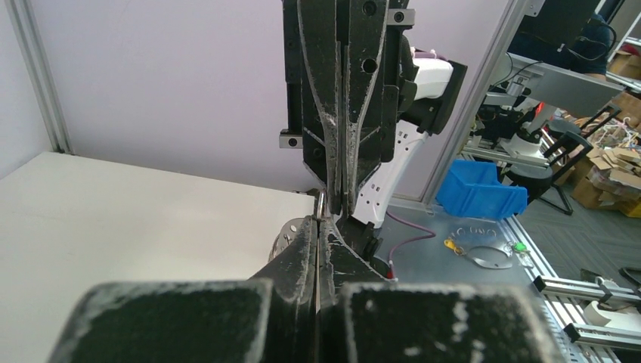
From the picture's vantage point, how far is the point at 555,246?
2.35 meters

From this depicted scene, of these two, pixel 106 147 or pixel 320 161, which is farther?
pixel 106 147

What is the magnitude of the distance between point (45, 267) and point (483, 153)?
1.41 meters

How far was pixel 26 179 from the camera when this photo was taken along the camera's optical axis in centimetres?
73.2

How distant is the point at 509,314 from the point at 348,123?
5.34 inches

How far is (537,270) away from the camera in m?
0.81

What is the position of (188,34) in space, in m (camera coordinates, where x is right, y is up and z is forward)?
(-0.302, 0.334, 0.728)

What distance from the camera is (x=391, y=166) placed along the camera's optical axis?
0.57 m

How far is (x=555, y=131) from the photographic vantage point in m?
2.20

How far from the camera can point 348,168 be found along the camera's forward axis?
0.15 metres

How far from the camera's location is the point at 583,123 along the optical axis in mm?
2466

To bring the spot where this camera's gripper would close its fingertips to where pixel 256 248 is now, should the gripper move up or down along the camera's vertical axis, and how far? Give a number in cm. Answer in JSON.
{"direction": "down", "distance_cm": 12.4}

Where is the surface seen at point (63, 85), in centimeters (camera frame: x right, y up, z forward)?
(-63.8, 23.9, 79.3)

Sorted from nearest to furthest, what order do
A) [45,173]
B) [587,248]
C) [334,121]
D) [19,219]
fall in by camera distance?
[334,121] < [19,219] < [45,173] < [587,248]

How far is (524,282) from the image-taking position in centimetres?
76.4

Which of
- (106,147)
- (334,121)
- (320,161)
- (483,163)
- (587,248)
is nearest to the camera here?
(334,121)

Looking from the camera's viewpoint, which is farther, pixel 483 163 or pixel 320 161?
pixel 483 163

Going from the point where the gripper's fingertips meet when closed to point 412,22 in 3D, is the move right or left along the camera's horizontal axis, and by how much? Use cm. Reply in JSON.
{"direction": "right", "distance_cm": 5.5}

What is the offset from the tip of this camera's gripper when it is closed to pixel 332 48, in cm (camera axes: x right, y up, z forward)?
(0.7, 8.9, 2.4)

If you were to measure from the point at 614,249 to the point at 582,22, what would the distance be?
2.43m

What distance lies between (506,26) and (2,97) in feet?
3.61

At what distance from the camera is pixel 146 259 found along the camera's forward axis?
62.2 cm

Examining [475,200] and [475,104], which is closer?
[475,104]

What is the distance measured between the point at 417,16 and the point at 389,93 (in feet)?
1.99

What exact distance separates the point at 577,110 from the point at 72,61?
4.717ft

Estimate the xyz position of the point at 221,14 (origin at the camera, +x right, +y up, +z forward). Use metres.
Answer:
(-0.220, 0.367, 0.705)

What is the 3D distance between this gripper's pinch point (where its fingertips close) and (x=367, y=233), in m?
0.44
